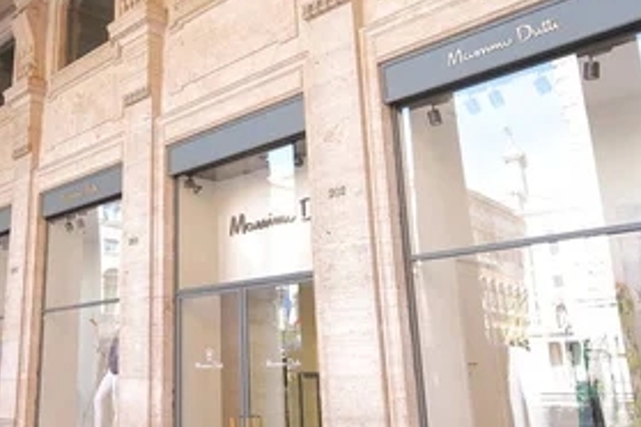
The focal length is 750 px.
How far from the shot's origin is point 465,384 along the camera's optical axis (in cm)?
545

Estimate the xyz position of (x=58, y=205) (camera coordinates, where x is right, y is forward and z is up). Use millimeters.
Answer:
(-3089, 8492, 82)

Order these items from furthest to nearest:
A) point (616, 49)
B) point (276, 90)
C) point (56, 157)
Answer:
point (56, 157), point (276, 90), point (616, 49)

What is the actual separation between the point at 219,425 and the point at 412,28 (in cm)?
371

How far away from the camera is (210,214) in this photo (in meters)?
7.26

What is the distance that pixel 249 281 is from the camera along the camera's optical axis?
6640mm

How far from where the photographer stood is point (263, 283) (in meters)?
6.54

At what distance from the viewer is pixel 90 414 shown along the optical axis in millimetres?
8104

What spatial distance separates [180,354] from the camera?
6.98 meters

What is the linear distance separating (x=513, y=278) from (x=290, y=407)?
211 centimetres

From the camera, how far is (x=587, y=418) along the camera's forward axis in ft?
16.7

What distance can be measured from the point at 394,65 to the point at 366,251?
4.52 ft

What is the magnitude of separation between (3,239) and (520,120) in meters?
7.25

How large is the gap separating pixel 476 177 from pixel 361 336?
1.40 metres

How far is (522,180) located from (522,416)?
5.07 ft

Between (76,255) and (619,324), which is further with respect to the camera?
(76,255)

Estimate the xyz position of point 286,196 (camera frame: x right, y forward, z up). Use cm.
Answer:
(-32, 672, 16)

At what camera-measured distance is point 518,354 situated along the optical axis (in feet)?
17.5

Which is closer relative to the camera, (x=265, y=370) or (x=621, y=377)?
(x=621, y=377)

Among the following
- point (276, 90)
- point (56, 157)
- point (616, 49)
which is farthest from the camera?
point (56, 157)

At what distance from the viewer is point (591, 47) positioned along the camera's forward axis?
4938 mm

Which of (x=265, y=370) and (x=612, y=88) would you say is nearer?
(x=612, y=88)

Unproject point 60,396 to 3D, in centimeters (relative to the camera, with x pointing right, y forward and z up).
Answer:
(-298, 839, -210)
